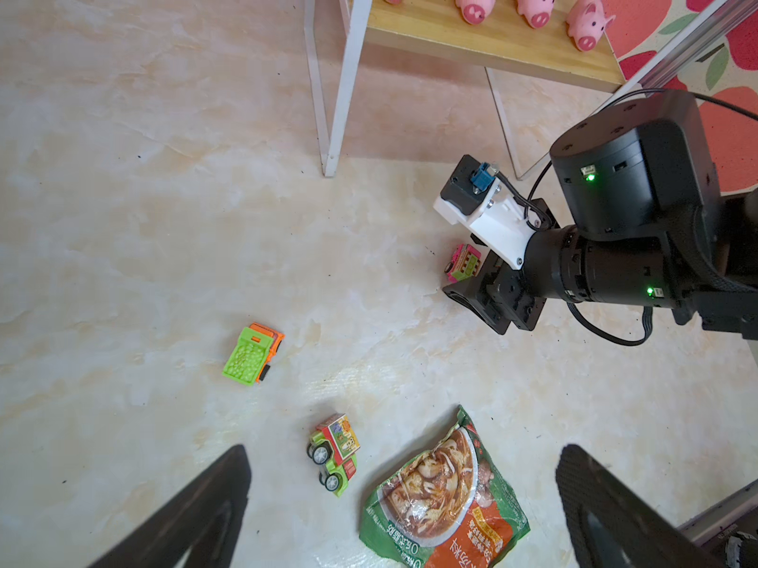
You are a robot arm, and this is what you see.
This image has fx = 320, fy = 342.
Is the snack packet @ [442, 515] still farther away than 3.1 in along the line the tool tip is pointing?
Yes
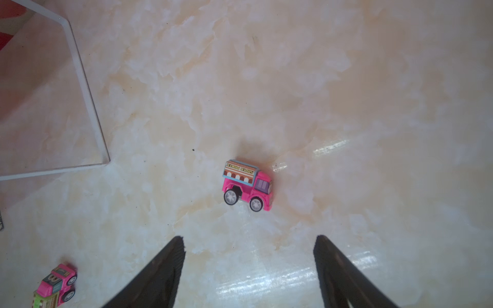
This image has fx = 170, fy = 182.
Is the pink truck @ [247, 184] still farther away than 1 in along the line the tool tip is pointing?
Yes
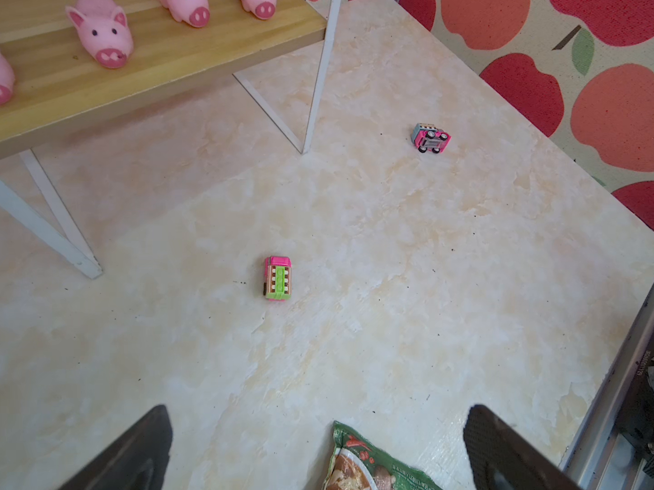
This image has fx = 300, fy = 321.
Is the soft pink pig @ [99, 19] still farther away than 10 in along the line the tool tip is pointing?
No
